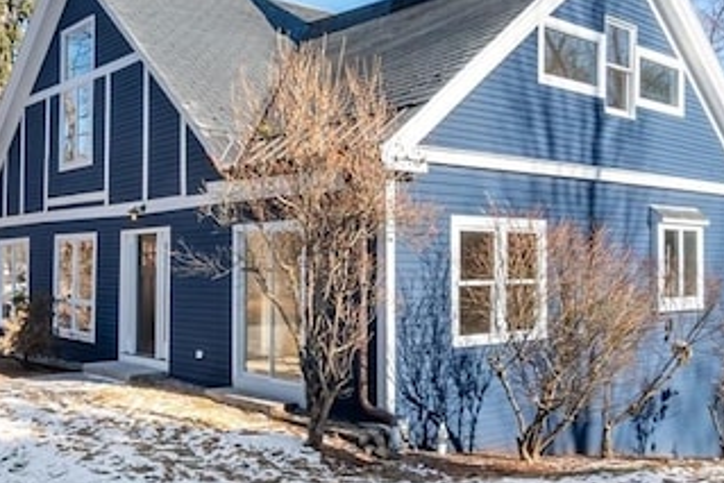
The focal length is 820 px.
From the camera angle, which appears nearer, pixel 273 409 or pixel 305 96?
pixel 305 96

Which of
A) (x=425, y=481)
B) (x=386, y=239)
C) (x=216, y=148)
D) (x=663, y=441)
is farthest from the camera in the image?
(x=663, y=441)

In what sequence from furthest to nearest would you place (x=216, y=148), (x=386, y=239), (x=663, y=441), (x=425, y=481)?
(x=663, y=441) > (x=216, y=148) > (x=386, y=239) > (x=425, y=481)

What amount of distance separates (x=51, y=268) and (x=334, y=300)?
27.8 feet

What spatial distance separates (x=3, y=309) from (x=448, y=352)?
10547 millimetres

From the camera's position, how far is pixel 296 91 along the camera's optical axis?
7.34m

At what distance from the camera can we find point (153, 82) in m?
12.0

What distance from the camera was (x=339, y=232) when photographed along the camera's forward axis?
7655 millimetres

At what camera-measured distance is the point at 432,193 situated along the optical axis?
358 inches

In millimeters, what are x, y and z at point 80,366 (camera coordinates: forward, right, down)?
(12874, -4327, 1900)

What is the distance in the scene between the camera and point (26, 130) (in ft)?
51.5

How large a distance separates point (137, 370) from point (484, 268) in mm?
5549

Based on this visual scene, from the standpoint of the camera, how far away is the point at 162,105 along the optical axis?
38.7 feet

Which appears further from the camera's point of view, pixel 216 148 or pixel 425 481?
pixel 216 148

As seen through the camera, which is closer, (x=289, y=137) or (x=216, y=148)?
(x=289, y=137)

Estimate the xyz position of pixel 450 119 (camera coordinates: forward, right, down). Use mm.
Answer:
(9266, 1009, -1402)

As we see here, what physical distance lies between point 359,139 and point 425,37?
13.1 feet

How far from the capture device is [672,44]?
12.7 m

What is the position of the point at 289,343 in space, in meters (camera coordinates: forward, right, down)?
(10.20, -0.89, 1.24)

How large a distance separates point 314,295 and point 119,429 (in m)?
2.36

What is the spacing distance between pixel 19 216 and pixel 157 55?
579cm

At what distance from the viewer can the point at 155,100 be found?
12.0 metres

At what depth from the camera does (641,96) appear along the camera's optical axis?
12.1 meters
